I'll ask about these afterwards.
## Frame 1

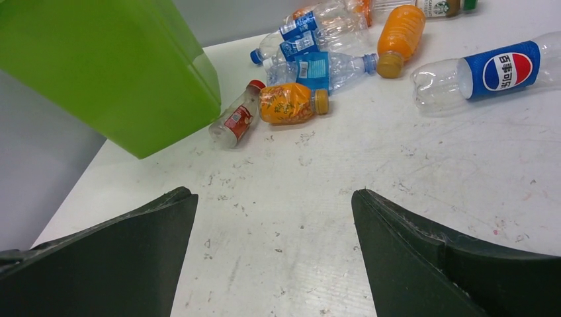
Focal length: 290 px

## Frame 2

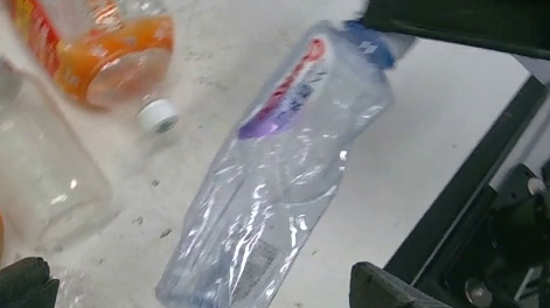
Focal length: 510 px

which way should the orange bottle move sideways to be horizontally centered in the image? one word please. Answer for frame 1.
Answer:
left
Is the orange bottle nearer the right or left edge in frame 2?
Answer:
left
